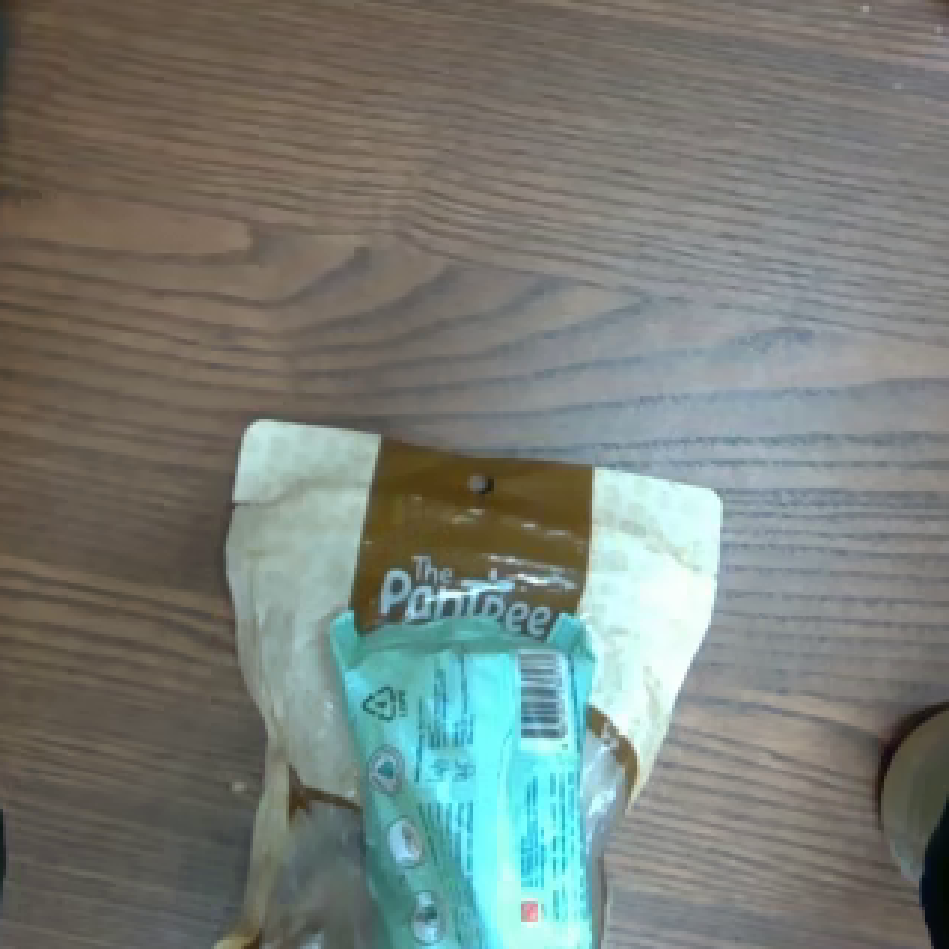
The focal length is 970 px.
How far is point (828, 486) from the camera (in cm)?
31.3
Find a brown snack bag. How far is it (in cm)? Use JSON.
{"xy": [400, 533], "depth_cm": 29.2}
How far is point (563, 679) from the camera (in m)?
0.275
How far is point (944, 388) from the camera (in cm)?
31.3
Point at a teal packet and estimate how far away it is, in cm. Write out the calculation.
Pixel: (465, 694)
Edge pixels: (364, 821), (581, 814)
Size in pixels = sqrt((581 - 364)**2 + (821 - 814)**2) = 217 px
Real size ~ 6.0 cm
Distance = focal length * real size / size in pixels = 970 * 6.0 / 217 = 26.8 cm
